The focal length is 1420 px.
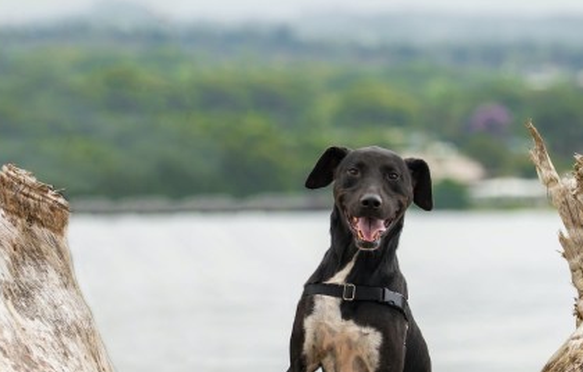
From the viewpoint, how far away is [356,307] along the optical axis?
5715 millimetres

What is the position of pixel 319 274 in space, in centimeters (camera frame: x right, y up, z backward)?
(12, -36, -585)

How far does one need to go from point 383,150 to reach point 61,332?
165cm

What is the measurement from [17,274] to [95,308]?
30.9 metres

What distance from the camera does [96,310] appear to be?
3697 centimetres

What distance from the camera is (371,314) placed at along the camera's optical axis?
571 centimetres

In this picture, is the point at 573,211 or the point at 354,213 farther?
the point at 573,211

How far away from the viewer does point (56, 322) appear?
6252 mm

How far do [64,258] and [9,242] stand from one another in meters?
0.28

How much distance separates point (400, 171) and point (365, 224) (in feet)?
0.98

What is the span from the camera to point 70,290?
6475mm

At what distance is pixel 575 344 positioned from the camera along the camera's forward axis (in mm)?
6301

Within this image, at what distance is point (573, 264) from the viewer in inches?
269

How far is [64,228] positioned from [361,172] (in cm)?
166

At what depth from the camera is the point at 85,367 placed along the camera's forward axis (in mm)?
6145

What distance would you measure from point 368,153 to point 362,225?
0.31 meters

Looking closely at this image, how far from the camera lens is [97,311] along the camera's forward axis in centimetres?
3634

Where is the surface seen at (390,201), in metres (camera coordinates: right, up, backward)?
(0.40, -0.06, -5.68)

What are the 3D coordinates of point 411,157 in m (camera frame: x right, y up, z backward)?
(0.51, 0.12, -6.09)
